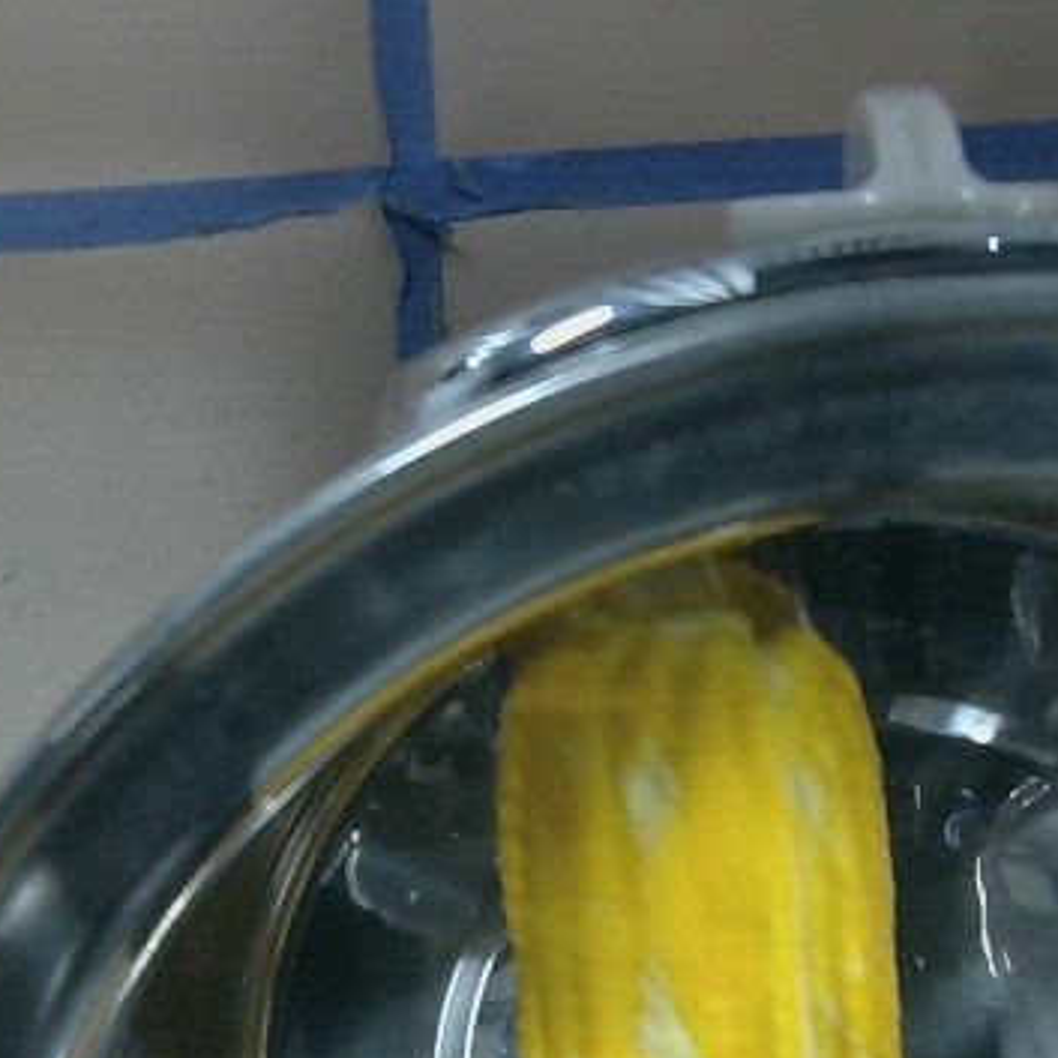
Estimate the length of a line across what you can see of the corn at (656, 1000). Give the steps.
Actual size ≈ 4.6 cm
Opposite edges: (521, 1014), (894, 978)
Size in pixels = sqrt((894 - 521)^2 + (1014 - 978)^2) = 375 px
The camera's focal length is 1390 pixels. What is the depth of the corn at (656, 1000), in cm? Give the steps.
Distance from the camera = focal length * actual size / size in pixels = 1390 * 4.6 / 375 = 17.1 cm
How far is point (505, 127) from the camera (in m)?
0.23
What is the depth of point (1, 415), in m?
0.24
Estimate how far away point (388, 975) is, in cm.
21.4
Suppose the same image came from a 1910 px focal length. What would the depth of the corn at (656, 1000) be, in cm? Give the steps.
Distance from the camera = focal length * actual size / size in pixels = 1910 * 4.6 / 375 = 23.4 cm
